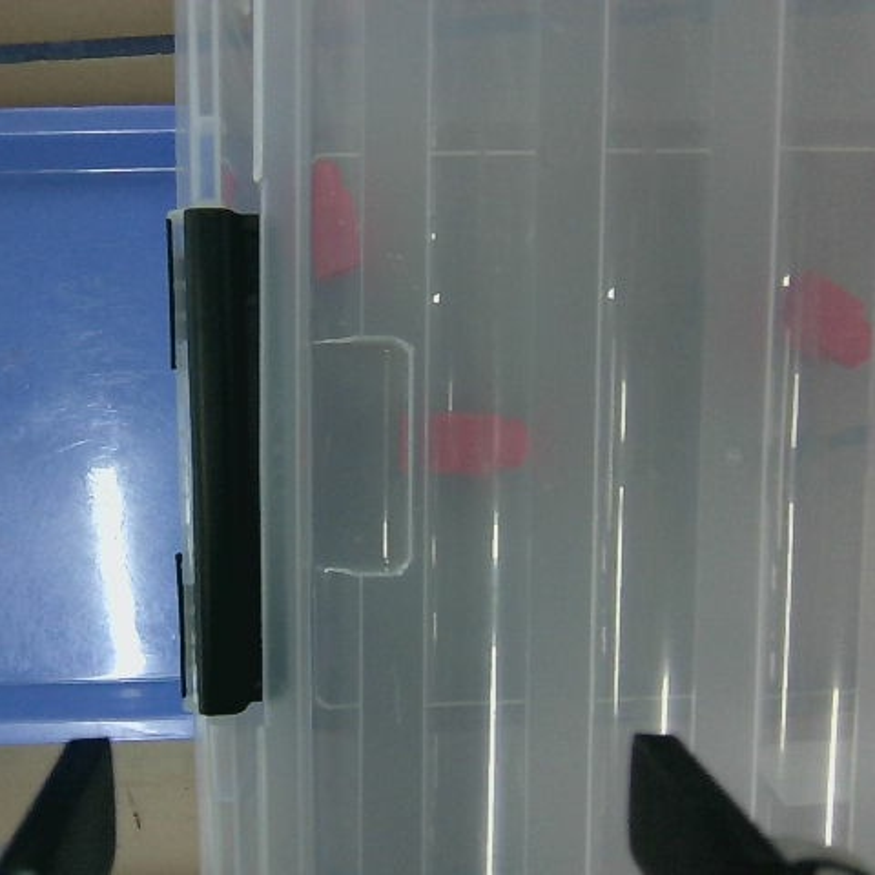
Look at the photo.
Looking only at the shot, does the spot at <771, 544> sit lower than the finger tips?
Nope.

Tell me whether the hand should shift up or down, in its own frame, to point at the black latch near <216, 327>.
Up.

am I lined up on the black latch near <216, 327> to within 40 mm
nope

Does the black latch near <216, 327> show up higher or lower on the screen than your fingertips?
Higher.

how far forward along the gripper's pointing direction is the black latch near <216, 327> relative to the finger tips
143 mm.

